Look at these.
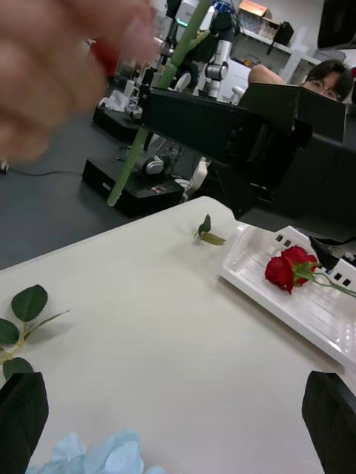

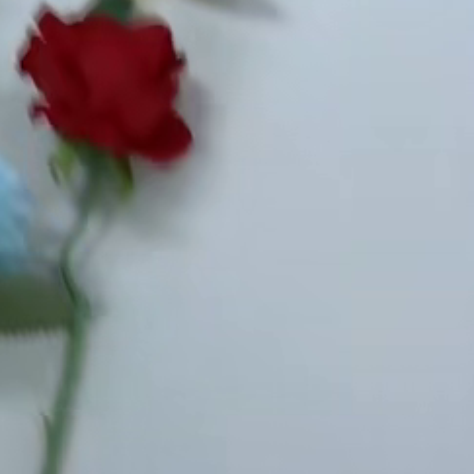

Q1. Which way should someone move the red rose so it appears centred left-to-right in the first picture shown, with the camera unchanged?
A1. left

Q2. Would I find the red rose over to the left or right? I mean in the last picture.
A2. left

